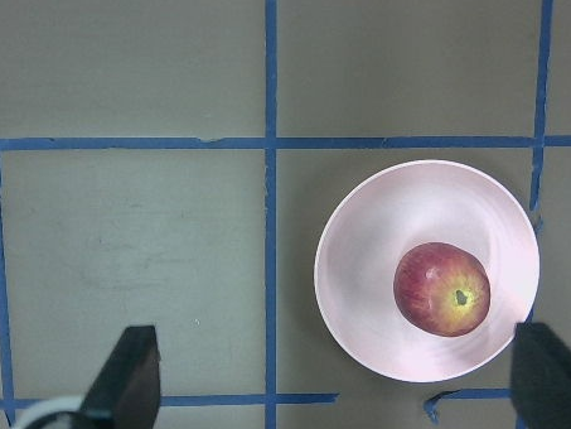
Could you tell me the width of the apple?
Around 7.6 cm, I'd say.
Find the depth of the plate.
The camera is 52.9 cm from the plate.
